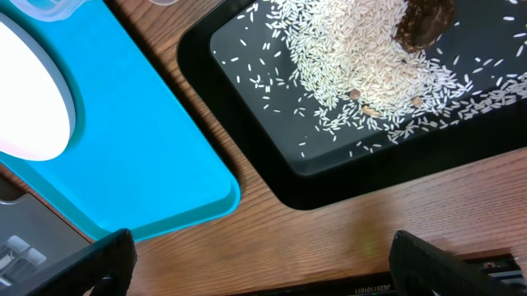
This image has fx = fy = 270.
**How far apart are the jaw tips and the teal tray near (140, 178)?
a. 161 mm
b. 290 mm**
b

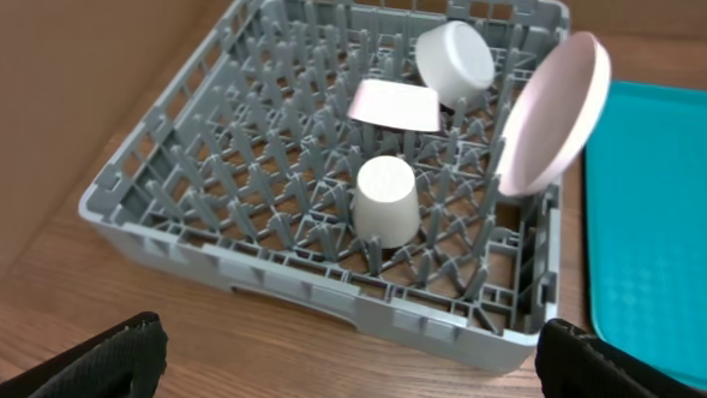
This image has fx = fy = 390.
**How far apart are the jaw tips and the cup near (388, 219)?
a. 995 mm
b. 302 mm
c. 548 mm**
b

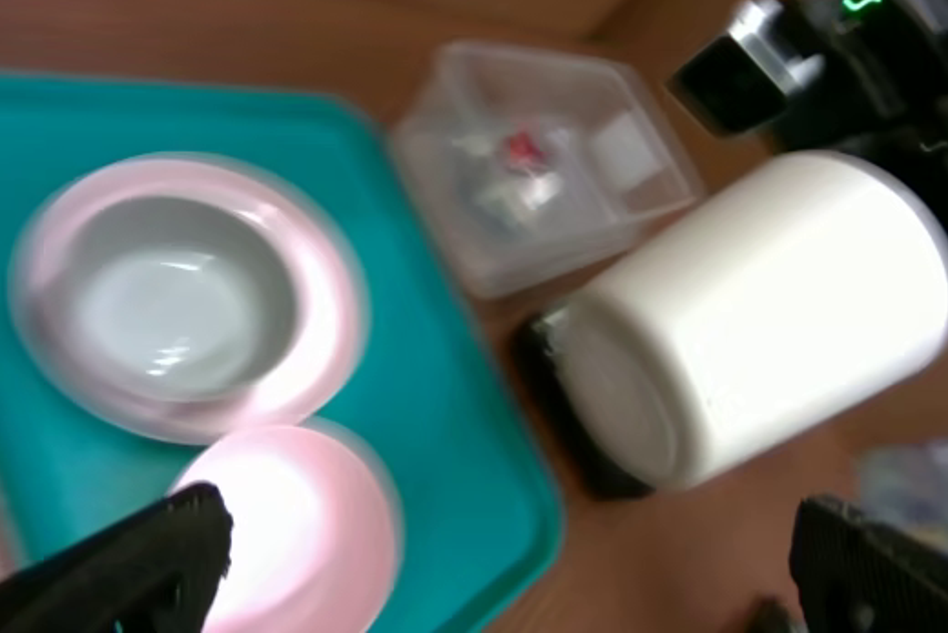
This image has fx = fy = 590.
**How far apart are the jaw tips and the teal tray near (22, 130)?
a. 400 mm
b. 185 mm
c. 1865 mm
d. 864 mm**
a

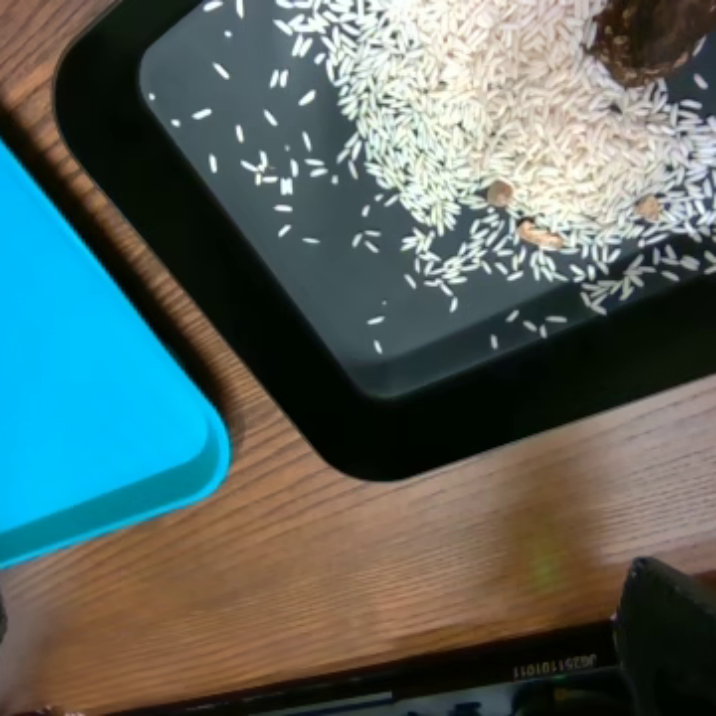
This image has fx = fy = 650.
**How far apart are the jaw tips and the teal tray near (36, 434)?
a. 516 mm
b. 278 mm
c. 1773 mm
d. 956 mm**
b

